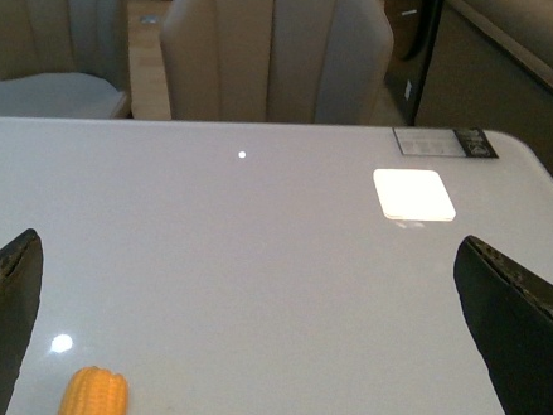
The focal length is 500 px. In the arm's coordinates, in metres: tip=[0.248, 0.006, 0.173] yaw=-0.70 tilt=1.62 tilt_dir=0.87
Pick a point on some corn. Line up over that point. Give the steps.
Corn: at (91, 404)
Spot straight below the gripper: below the image
Gap right in the image ≈ -0.104 m
Gap up in the image ≈ 0.161 m
Image right, in the arm's axes = (cos(yaw), sin(yaw)) = (cos(-0.70), sin(-0.70)) = (0.765, -0.644)
Image up, in the arm's axes = (-sin(yaw), cos(yaw)) = (0.644, 0.765)
Move = gap right × image right + gap up × image up = -0.104 × (0.765, -0.644) + 0.161 × (0.644, 0.765) = (0.024, 0.190) m
Goal = tip + move = (0.248, 0.006) + (0.024, 0.190) = (0.272, 0.196) m
Length of the move = √(0.024² + 0.190²) = 0.192 m
Lined up to begin with (within 0.02 m)? 0.192 ≥ 0.02, so no
